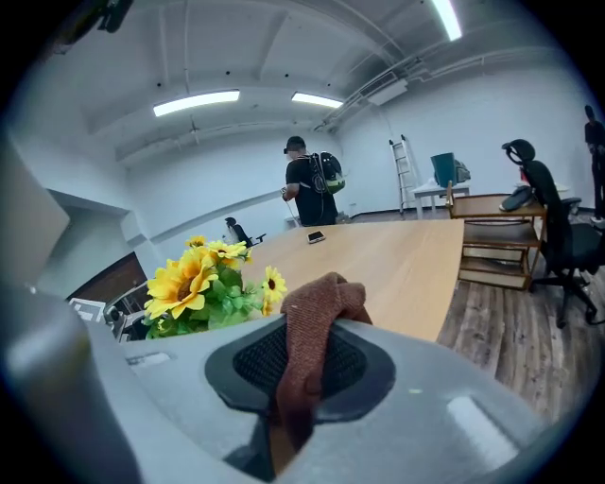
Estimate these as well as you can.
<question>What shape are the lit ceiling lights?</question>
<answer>Long and narrow rectangles</answer>
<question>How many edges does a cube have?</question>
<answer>A cube has 12 edges.</answer>
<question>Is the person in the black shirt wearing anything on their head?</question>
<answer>Yes, the person is wearing a dark cap.</answer>
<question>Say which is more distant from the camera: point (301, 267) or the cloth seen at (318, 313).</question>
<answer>Point (301, 267).</answer>
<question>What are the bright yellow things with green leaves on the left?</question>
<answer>Artificial-looking sunflowers</answer>
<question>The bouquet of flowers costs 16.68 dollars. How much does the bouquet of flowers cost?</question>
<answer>The bouquet of flowers costs 16.68 dollars.</answer>
